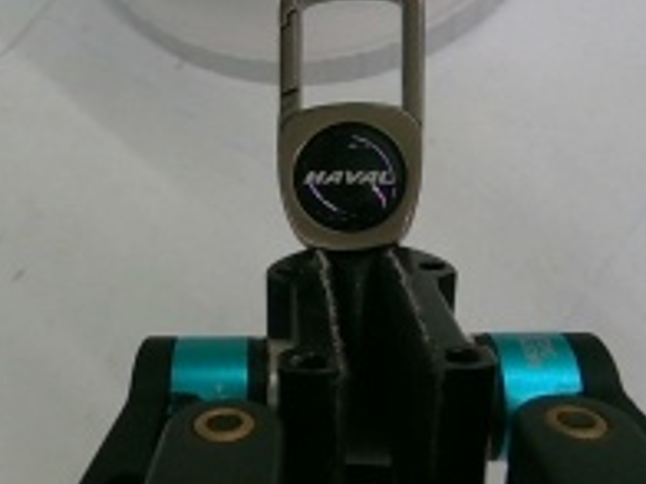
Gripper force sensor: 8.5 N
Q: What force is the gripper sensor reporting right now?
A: 8.5 N
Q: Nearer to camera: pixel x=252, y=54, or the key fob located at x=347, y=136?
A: the key fob located at x=347, y=136
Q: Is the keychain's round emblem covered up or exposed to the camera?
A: The emblem is exposed and faces the camera.
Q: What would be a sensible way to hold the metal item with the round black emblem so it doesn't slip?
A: Grip its sides firmly but gently.
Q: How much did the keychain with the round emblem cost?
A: The photo can't tell me what the keychain cost.
